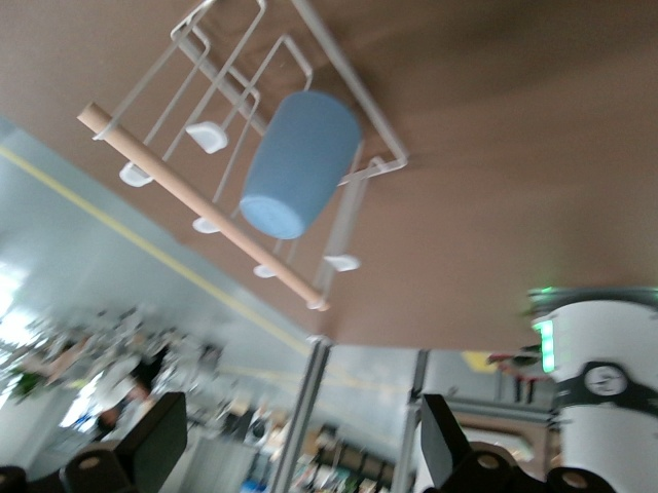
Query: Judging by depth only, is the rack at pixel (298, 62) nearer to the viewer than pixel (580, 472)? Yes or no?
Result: no
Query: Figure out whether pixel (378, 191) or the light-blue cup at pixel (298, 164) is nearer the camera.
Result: the light-blue cup at pixel (298, 164)
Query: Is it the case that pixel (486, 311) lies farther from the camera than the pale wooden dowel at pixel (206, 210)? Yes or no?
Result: yes
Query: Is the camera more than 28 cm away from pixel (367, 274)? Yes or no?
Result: yes
